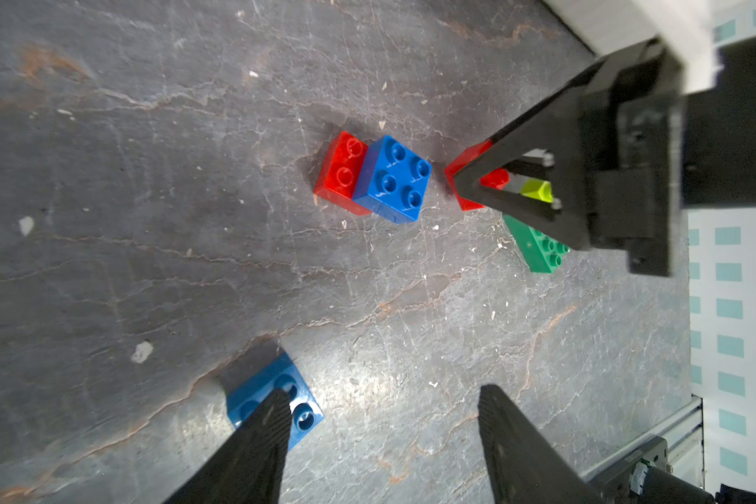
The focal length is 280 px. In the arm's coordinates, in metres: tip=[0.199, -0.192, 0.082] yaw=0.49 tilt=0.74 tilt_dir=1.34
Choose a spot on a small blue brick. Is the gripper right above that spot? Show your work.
Small blue brick: pixel (394, 175)
Where the gripper would land: (315, 349)
Offset right in the image ≈ 0.026 m
Offset up in the image ≈ 0.086 m
Image right, in the arm's axes = (cos(yaw), sin(yaw)) = (cos(0.49), sin(0.49)) = (0.882, 0.471)
Image up, in the arm's axes = (-sin(yaw), cos(yaw)) = (-0.471, 0.882)
Move = offset right × image right + offset up × image up = 0.026 × (0.882, 0.471) + 0.086 × (-0.471, 0.882) = (-0.018, 0.088) m
Goal = tip + move = (0.199, -0.192) + (-0.018, 0.088) = (0.181, -0.104) m
Length of the move = √((-0.018)² + 0.088²) = 0.090 m
Lined up (within 0.02 m)? 0.090 ≥ 0.02, so no
